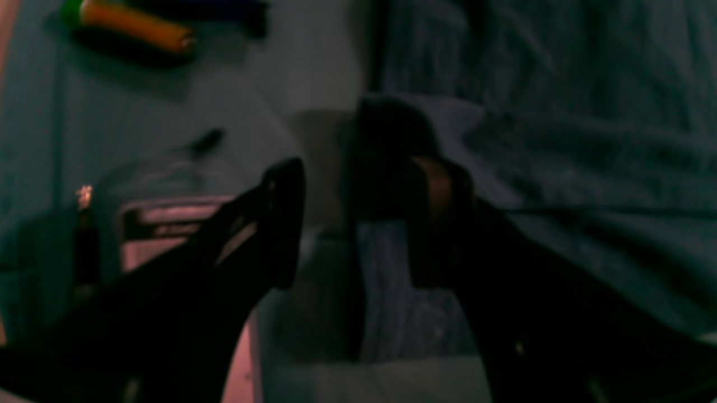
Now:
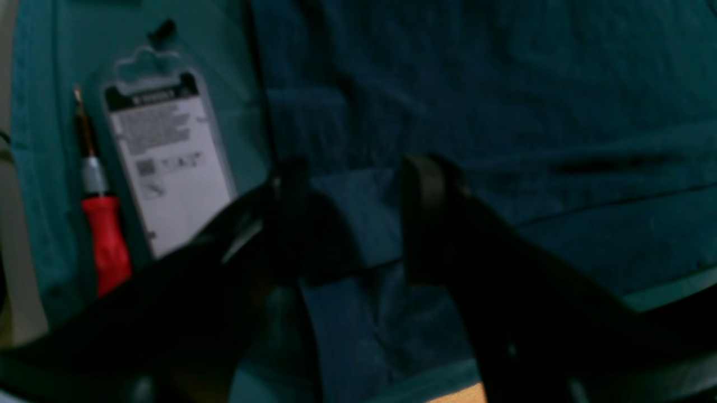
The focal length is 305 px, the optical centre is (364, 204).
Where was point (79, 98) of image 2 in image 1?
[87, 203]
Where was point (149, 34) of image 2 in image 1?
[189, 145]
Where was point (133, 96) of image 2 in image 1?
[158, 226]
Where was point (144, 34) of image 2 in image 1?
[183, 145]
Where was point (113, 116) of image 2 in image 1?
[128, 246]
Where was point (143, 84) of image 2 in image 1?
[173, 214]
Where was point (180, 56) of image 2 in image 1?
[222, 173]
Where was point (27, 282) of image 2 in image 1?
out of view
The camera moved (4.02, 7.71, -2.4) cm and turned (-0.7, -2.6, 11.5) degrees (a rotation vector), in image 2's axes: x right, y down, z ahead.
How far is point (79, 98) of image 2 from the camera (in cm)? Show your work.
Match in image 1: (87, 203)
Lens distortion: small
Corrected for the turn = (87, 203) rotated by (0.7, 2.6, -11.5) degrees = (116, 251)
Disparity in y = 251 - 98 = 153 px
Pixels from centre = 251 - 204 = 47 px
Depth = (focal length * move down - pixels from centre * move ahead) / disparity = (305 * 7.71 - 47 * (-2.4)) / 153 = (2351.55 - (-112.8)) / 153 = 2464.35 / 153 = 16.1 cm
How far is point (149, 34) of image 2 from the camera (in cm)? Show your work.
Match in image 1: (189, 145)
Lens distortion: small
Corrected for the turn = (189, 145) rotated by (0.7, 2.6, -11.5) degrees = (198, 177)
Disparity in y = 177 - 34 = 143 px
Pixels from centre = 177 - 204 = -27 px
Depth = (focal length * move down - pixels from centre * move ahead) / disparity = (305 * 7.71 - (-27) * (-2.4)) / 143 = (2351.55 - 64.8) / 143 = 2286.75 / 143 = 16.0 cm
